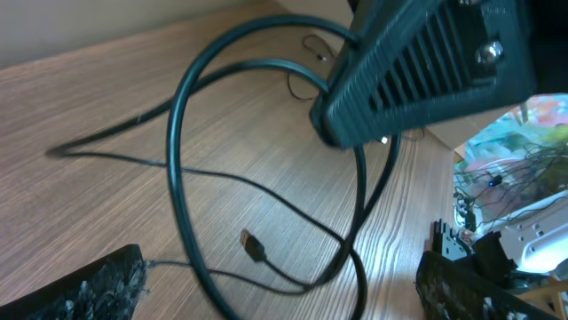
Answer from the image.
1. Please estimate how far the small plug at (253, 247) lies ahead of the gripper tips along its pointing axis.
244 millimetres
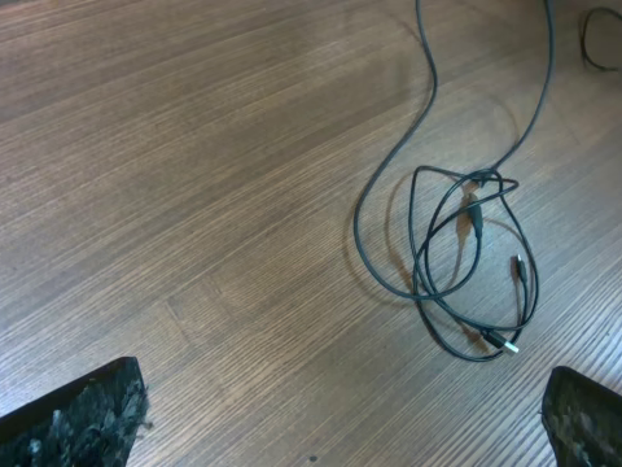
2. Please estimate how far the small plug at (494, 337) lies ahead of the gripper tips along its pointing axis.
238 millimetres
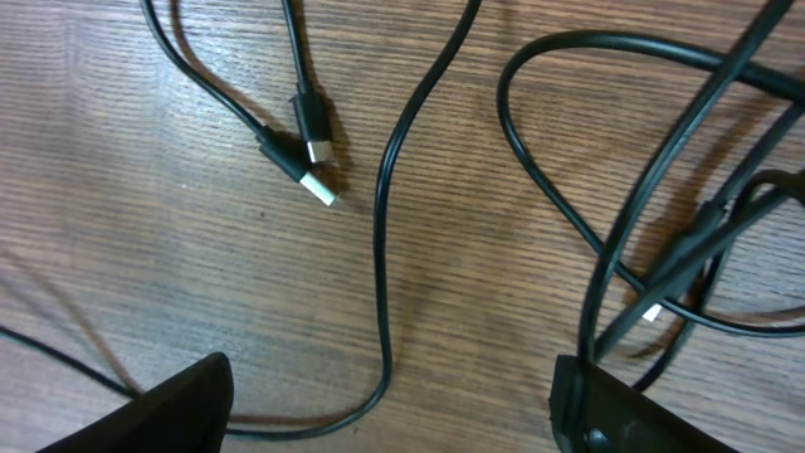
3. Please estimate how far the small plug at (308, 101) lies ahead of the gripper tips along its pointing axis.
65 millimetres
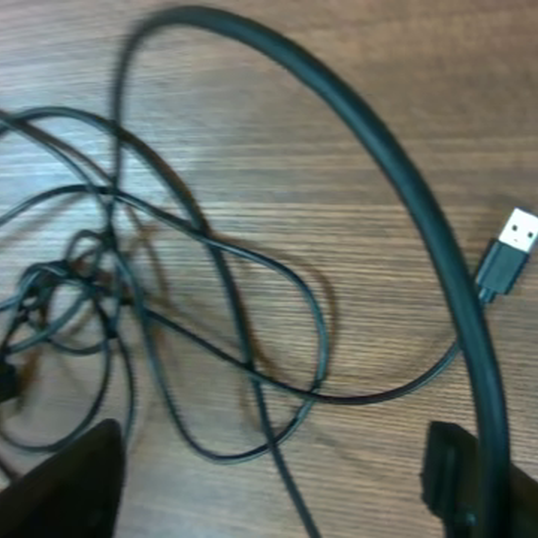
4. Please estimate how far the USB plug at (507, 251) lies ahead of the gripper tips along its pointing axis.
85 millimetres
